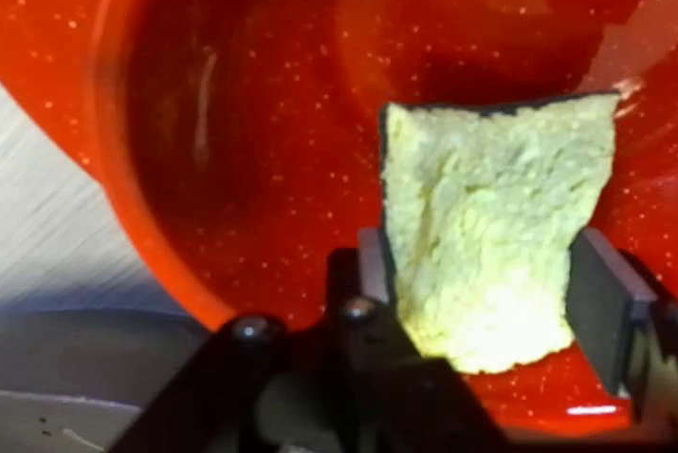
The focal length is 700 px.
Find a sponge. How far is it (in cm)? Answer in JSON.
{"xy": [499, 172], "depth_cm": 15.3}
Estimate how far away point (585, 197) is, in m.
0.16
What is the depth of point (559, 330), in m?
0.17
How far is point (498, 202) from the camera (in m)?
0.15
